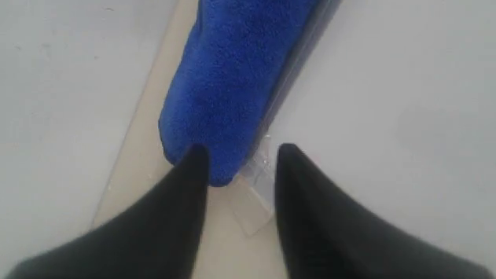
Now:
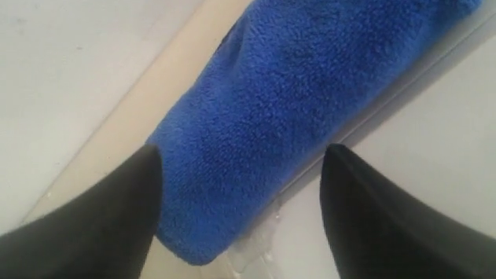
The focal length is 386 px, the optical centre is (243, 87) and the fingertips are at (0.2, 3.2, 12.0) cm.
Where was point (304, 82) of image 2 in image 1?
[243, 24]
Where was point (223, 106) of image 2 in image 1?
[199, 61]
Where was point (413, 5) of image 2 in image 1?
out of view
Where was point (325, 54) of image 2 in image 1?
[251, 0]
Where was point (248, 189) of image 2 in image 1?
[234, 115]
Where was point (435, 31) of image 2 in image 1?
out of view
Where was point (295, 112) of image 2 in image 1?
[244, 48]
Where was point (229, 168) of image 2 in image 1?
[214, 103]
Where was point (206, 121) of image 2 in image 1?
[192, 76]
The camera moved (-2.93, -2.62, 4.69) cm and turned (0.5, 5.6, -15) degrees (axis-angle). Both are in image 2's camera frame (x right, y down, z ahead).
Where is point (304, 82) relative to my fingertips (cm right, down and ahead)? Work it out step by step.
In image 1: (243, 24)
Lens distortion: small
Without the rotation = (243, 24) rotated by (-0.5, -5.6, 15) degrees = (222, 24)
Disparity in x = 222 - 304 = -82 px
Pixels from centre = 222 - 243 = -21 px
Depth = (focal length * move right - pixels from centre * move ahead) / disparity = (386 * (-2.93) - (-21) * 4.69) / (-82) = (-1130.98 - (-98.49)) / (-82) = -1032.49 / (-82) = 12.6 cm
Right of the camera = (x - centre x) * depth / focal length = (304 - 243) * 12.6 / 386 = 2.0 cm
Down from the camera = (y - centre y) * depth / focal length = (82 - 87) * 12.6 / 386 = -0.2 cm
Offset = (right, down, depth) - fingertips = (2.0, -0.2, 12.6) - (0.2, 3.2, 12.0) = (1.8, -3.4, 0.6) cm
If I closed now, would that point be between the fingertips? no
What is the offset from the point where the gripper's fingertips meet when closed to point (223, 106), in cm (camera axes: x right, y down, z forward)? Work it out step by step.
In image 1: (199, 61)
Lens distortion: small
Without the rotation = (199, 61) rotated by (-0.5, -5.6, 15) degrees = (169, 48)
Disparity in y = 48 - 106 = -58 px
Pixels from centre = 48 - 87 = -39 px
Depth = (focal length * move down - pixels from centre * move ahead) / disparity = (386 * (-2.62) - (-39) * 4.69) / (-58) = (-1011.32 - (-182.91)) / (-58) = -828.41 / (-58) = 14.3 cm
Right of the camera = (x - centre x) * depth / focal length = (223 - 243) * 14.3 / 386 = -0.7 cm
Down from the camera = (y - centre y) * depth / focal length = (106 - 87) * 14.3 / 386 = 0.7 cm
Offset = (right, down, depth) - fingertips = (-0.7, 0.7, 14.3) - (0.2, 3.2, 12.0) = (-0.9, -2.5, 2.3) cm
If I closed now, would that point be between the fingertips? no
